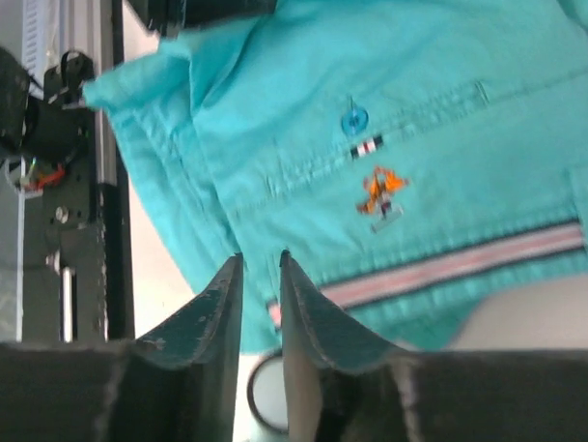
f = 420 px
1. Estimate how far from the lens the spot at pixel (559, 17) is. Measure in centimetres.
22.2 cm
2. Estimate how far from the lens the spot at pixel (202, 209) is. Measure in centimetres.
28.7 cm
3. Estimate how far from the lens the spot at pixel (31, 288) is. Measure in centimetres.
44.1 cm
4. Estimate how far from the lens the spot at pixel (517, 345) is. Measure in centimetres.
29.1 cm
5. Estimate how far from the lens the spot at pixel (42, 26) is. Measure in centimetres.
49.9 cm
